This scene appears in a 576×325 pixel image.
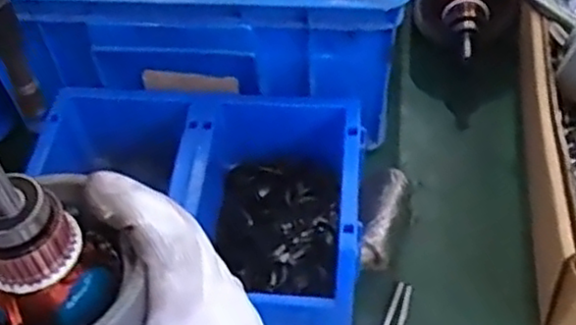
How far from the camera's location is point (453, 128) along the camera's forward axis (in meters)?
0.561

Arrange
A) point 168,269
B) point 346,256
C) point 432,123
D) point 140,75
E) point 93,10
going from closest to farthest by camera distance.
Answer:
point 168,269 → point 346,256 → point 93,10 → point 140,75 → point 432,123

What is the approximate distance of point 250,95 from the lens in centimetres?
49.5

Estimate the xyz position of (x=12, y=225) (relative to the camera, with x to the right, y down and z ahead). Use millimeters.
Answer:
(-91, 21, 230)

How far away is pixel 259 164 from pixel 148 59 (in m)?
0.109

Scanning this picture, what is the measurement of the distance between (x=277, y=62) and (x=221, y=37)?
1.66 inches

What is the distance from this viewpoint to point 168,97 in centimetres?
50.0

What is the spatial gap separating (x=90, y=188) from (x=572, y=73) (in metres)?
0.363

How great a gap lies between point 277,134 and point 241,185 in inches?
1.90

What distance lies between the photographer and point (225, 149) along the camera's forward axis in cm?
51.1

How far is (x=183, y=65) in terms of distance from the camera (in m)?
0.498

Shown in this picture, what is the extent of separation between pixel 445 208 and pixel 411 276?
6.5 centimetres

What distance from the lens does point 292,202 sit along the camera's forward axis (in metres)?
0.508

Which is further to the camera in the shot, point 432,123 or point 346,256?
point 432,123

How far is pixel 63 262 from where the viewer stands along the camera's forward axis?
24.7 centimetres

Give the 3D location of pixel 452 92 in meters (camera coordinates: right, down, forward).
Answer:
(0.135, -0.057, 0.582)

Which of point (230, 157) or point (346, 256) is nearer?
point (346, 256)

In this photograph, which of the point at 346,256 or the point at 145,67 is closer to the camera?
the point at 346,256

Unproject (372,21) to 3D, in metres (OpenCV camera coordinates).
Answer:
(0.052, -0.088, 0.441)

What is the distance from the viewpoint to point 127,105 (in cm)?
50.2

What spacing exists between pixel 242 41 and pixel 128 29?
7.8 cm

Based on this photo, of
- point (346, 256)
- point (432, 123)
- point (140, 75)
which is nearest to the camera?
point (346, 256)

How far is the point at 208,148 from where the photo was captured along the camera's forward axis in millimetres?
479
